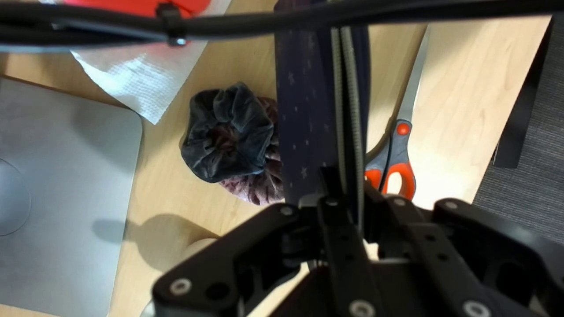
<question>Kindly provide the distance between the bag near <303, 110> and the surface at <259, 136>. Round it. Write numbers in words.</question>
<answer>thirteen centimetres</answer>
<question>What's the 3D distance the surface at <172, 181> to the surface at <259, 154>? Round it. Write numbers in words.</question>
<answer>eleven centimetres</answer>
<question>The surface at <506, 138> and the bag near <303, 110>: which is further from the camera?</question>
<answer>the surface at <506, 138></answer>
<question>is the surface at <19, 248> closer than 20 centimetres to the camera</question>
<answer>no</answer>
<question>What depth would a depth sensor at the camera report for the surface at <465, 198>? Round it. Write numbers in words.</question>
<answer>thirty-five centimetres</answer>
